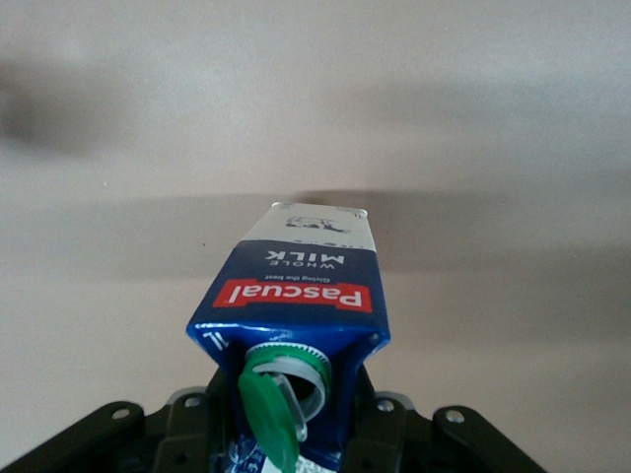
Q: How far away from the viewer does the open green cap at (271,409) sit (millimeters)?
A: 113 millimeters.
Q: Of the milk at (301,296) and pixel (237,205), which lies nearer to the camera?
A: The milk at (301,296).
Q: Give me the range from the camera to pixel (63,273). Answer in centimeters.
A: 38.0 centimeters.
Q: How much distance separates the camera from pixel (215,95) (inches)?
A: 12.7 inches.
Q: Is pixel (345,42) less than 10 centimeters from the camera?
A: No.
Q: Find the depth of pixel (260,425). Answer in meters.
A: 0.118 meters.
